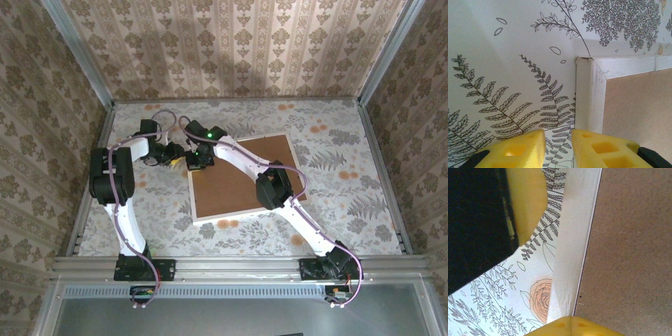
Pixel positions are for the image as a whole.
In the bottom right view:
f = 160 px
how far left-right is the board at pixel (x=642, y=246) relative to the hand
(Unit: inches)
right 1.4 inches
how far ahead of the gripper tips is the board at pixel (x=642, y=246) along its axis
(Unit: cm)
0.7 centimeters
